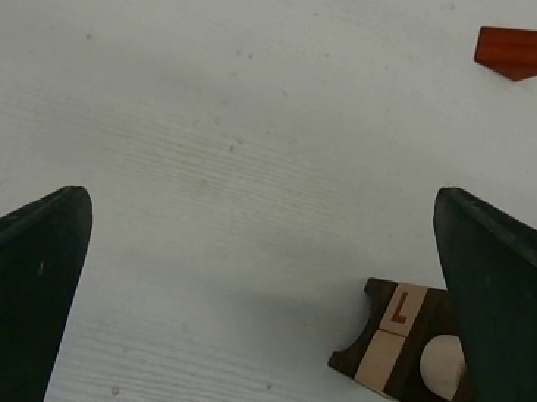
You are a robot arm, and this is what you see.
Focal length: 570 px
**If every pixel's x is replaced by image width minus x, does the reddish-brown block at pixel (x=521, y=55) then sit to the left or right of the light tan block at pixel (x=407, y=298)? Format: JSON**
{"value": "left"}

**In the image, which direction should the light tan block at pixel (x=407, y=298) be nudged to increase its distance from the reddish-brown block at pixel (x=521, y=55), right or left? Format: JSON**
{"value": "left"}

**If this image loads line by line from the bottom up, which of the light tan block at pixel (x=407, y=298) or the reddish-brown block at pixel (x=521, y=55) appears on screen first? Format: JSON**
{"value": "the light tan block"}

